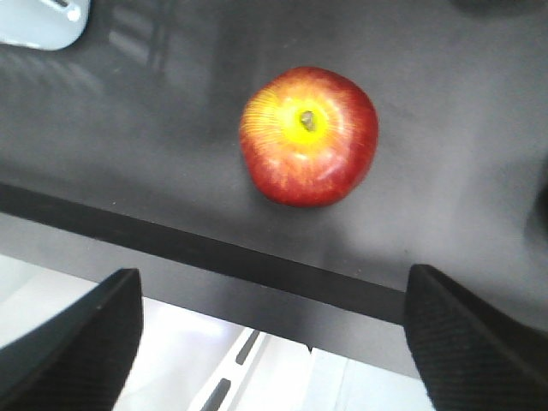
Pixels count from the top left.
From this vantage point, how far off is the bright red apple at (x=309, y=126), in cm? 21.5 cm or so.
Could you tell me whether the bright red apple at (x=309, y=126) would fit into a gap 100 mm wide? yes
